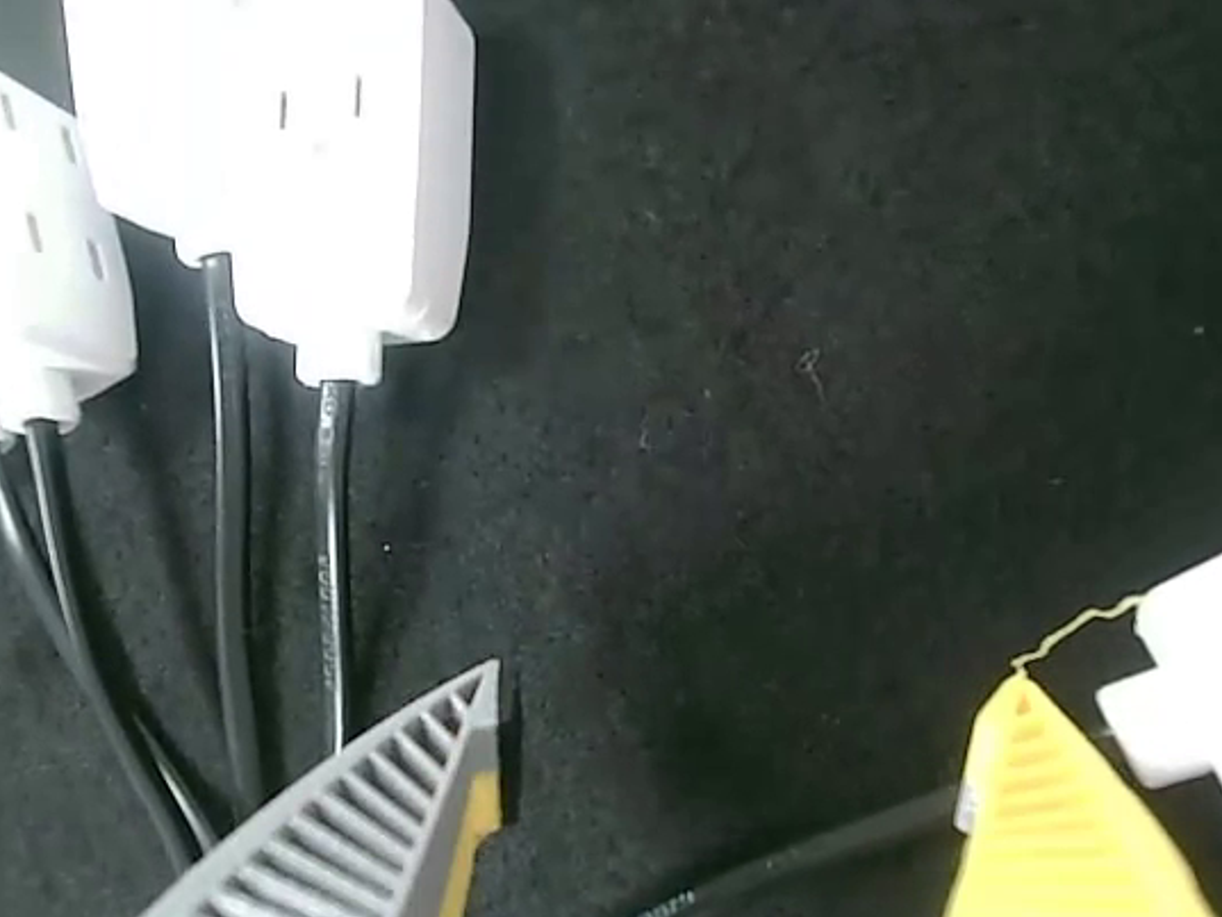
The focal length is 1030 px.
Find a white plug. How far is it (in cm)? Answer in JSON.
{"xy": [290, 135], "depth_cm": 14.5}
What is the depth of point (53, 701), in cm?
18.0
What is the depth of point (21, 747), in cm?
18.1
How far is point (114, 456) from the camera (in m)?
0.18
